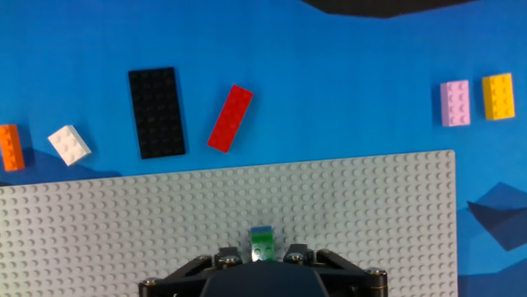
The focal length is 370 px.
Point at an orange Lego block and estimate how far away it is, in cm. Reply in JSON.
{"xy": [10, 140], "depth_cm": 25.7}
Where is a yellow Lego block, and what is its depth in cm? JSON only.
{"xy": [498, 95], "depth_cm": 27.3}
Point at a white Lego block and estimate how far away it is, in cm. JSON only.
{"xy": [68, 143], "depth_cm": 26.0}
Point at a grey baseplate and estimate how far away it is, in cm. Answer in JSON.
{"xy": [97, 234], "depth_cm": 27.7}
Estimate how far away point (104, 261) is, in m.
0.279
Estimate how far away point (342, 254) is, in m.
0.285
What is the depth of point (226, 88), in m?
0.272
